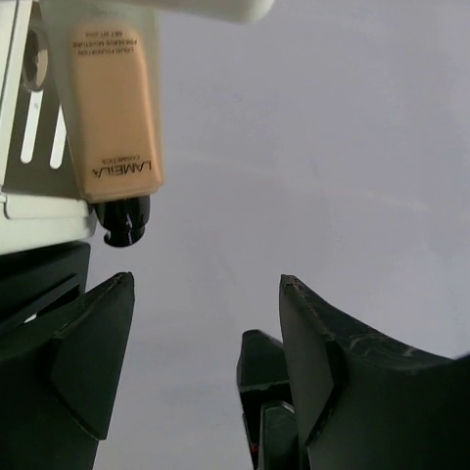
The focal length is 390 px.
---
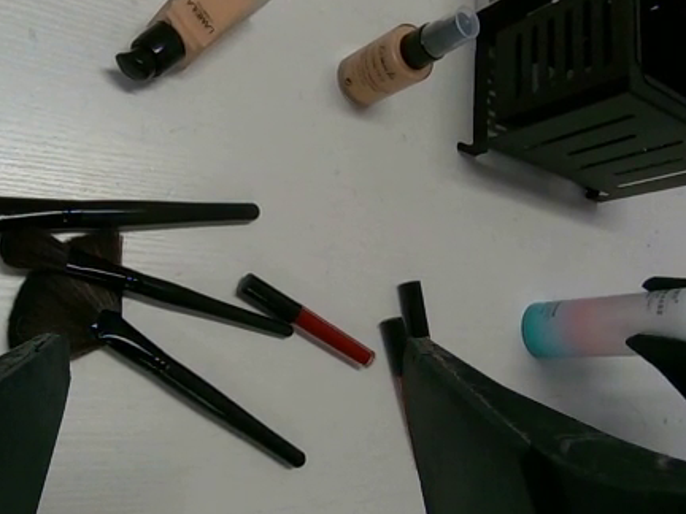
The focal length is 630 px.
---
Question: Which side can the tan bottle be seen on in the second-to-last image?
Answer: Left.

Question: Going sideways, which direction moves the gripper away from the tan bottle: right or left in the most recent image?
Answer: Right.

